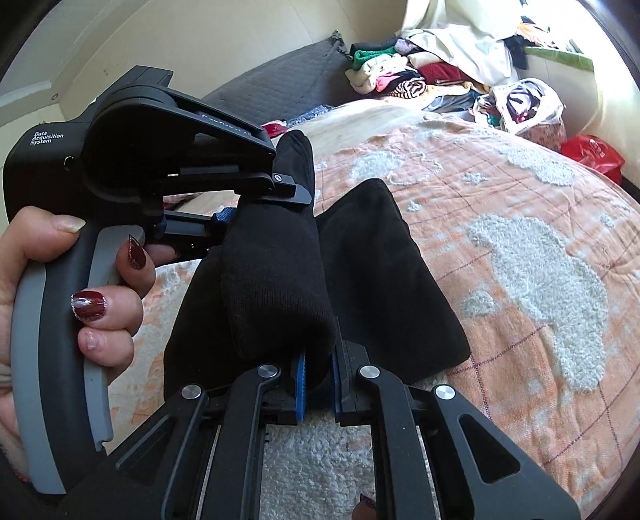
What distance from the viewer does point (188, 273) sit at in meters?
0.367

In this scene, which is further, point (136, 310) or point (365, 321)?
point (365, 321)

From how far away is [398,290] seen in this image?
0.146 meters

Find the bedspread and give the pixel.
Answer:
(539, 260)

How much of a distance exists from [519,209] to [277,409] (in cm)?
25.5

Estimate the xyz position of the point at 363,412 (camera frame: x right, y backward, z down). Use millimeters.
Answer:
(14, -63, 45)

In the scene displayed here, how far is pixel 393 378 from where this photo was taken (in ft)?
0.235

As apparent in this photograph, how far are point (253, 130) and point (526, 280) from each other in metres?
0.191

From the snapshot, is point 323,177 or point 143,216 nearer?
point 143,216

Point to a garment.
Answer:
(276, 272)

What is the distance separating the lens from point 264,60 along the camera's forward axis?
1.548 metres

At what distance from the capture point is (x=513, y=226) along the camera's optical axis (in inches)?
6.49

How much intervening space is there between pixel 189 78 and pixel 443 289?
99.24 inches

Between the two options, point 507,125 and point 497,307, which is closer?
point 497,307

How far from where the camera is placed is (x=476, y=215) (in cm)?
19.8

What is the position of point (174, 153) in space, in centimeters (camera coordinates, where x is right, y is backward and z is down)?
(-5.6, -7.7, -4.3)

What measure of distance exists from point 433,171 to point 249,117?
1852 mm

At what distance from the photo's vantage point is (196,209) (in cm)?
79.1

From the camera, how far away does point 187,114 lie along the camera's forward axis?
67 millimetres
